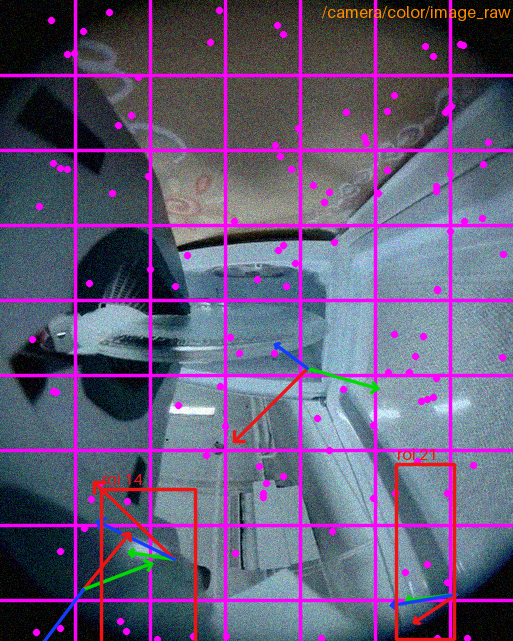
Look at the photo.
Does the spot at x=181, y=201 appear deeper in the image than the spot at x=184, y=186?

yes

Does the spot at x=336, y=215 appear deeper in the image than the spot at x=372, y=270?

yes

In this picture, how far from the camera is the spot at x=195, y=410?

254.9 centimetres from the camera.

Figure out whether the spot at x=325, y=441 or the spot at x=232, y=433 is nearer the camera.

I'd say the spot at x=325, y=441.

